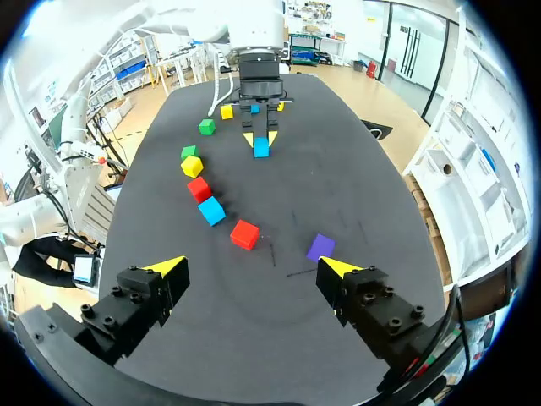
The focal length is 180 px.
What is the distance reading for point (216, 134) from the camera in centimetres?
42.4

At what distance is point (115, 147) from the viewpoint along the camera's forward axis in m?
1.763

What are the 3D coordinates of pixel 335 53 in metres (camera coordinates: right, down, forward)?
(1.926, -3.623, 3.116)

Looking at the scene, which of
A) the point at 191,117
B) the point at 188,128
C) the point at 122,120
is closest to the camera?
the point at 188,128

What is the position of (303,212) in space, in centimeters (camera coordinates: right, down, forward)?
(7.4, 2.7, 29.5)

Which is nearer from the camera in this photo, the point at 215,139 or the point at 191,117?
the point at 215,139

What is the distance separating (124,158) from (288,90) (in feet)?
6.397

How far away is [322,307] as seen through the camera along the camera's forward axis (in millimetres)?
207

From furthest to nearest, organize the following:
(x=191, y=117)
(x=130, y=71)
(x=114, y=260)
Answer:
1. (x=130, y=71)
2. (x=191, y=117)
3. (x=114, y=260)

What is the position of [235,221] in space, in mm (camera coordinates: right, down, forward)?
(-39, 40, 291)

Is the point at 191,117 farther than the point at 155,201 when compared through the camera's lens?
Yes

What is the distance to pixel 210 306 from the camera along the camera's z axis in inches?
8.43

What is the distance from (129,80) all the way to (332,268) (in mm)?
5267

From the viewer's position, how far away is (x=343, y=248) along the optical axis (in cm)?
25.6

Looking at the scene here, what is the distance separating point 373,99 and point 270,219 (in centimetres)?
308.9

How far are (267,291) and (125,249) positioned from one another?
0.885 feet

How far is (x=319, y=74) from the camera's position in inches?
104.23

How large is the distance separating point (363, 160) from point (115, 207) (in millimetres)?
586

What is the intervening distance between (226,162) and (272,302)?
0.277 meters

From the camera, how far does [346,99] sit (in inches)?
81.50

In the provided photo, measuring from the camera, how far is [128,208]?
0.312 meters

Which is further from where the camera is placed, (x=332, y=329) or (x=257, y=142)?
(x=257, y=142)

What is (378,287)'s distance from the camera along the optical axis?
2.39 inches
